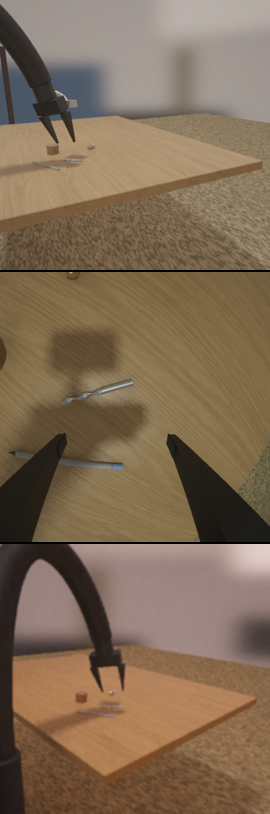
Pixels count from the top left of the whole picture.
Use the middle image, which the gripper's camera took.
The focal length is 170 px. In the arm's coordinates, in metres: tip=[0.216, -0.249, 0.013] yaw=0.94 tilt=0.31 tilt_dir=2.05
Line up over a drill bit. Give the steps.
Drill bit: at (99, 391)
Going straight down, the gripper lands at: (107, 419)
Error right in the picture ≈ -0.010 m
Error up in the picture ≈ 0.030 m
Picture right, in the arm's axes = (cos(yaw), sin(yaw)) = (cos(0.94), sin(0.94)) = (0.590, 0.808)
Picture up, in the arm's axes = (-sin(yaw), cos(yaw)) = (-0.808, 0.590)
Move = error right × picture right + error up × picture up = -0.010 × (0.590, 0.808) + 0.030 × (-0.808, 0.590) = (-0.030, 0.010) m
Goal = tip + move = (0.216, -0.249) + (-0.030, 0.010) = (0.186, -0.239) m
Distance to move = √((-0.030)² + 0.010²) = 0.032 m
Lined up before the move (within 0.02 m)? 0.032 ≥ 0.02, so no
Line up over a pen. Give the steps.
Pen: at (74, 462)
Going straight down, the gripper lands at: (107, 419)
Error right in the picture ≈ -0.038 m
Error up in the picture ≈ -0.048 m
Picture right, in the arm's axes = (cos(yaw), sin(yaw)) = (cos(0.94), sin(0.94)) = (0.590, 0.808)
Picture up, in the arm's axes = (-sin(yaw), cos(yaw)) = (-0.808, 0.590)
Move = error right × picture right + error up × picture up = -0.038 × (0.590, 0.808) + (-0.048) × (-0.808, 0.590) = (0.016, -0.059) m
Goal = tip + move = (0.216, -0.249) + (0.016, -0.059) = (0.232, -0.308) m
Distance to move = √(0.016² + (-0.059)²) = 0.061 m
Lined up before the move (within 0.02 m)? 0.061 ≥ 0.02, so no
